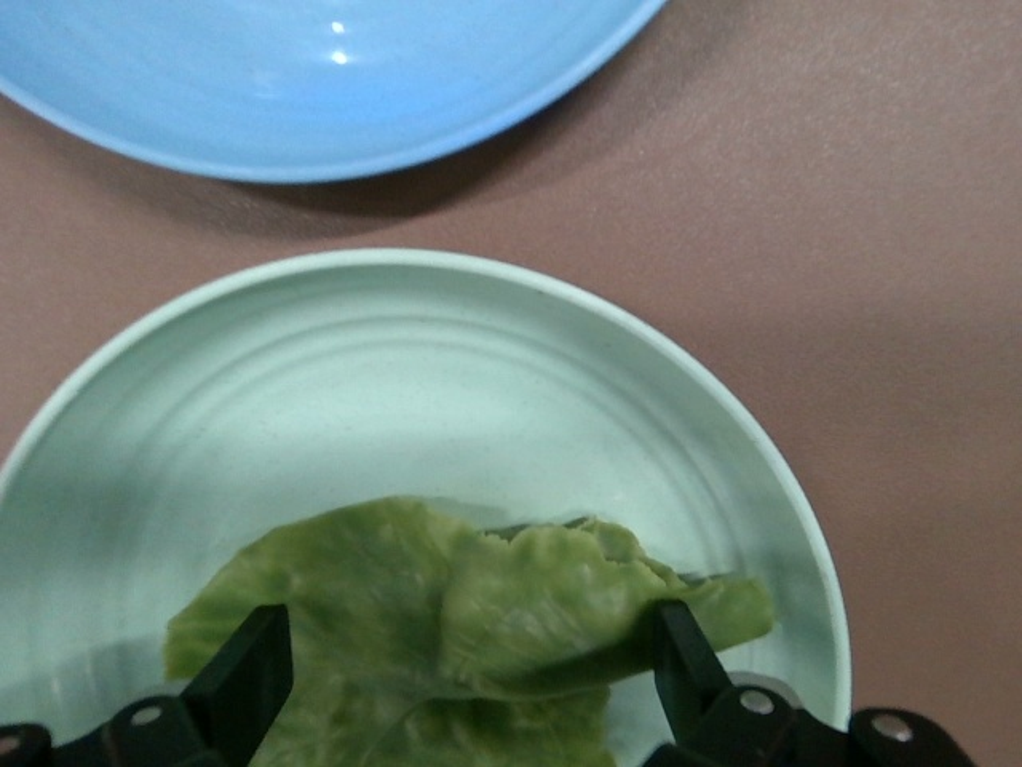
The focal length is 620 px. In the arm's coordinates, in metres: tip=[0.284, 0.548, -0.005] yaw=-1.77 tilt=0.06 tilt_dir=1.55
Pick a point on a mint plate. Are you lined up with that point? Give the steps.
Mint plate: pixel (398, 344)
Going straight down, the gripper lands at: (473, 611)
Gap right in the picture ≈ -0.014 m
Gap up in the picture ≈ 0.072 m
Picture right, in the arm's axes = (cos(yaw), sin(yaw)) = (cos(-1.77), sin(-1.77)) = (-0.198, -0.980)
Picture up, in the arm's axes = (-sin(yaw), cos(yaw)) = (0.980, -0.198)
Move = gap right × picture right + gap up × picture up = -0.014 × (-0.198, -0.980) + 0.072 × (0.980, -0.198) = (0.073, -0.001) m
Goal = tip + move = (0.284, 0.548) + (0.073, -0.001) = (0.357, 0.547) m
Distance to move = √(0.073² + (-0.001)²) = 0.073 m
Lined up (within 0.02 m)? 0.073 ≥ 0.02, so no
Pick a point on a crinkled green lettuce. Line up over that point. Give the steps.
Crinkled green lettuce: pixel (463, 615)
Going straight down, the gripper lands at: (473, 611)
Gap right in the picture ≈ 0.001 m
Gap up in the picture ≈ 0.014 m
Picture right, in the arm's axes = (cos(yaw), sin(yaw)) = (cos(-1.77), sin(-1.77)) = (-0.198, -0.980)
Picture up, in the arm's axes = (-sin(yaw), cos(yaw)) = (0.980, -0.198)
Move = gap right × picture right + gap up × picture up = 0.001 × (-0.198, -0.980) + 0.014 × (0.980, -0.198) = (0.014, -0.004) m
Goal = tip + move = (0.284, 0.548) + (0.014, -0.004) = (0.298, 0.544) m
Distance to move = √(0.014² + (-0.004)²) = 0.015 m
Lined up to begin with (within 0.02 m)? 0.015 < 0.02, so yes
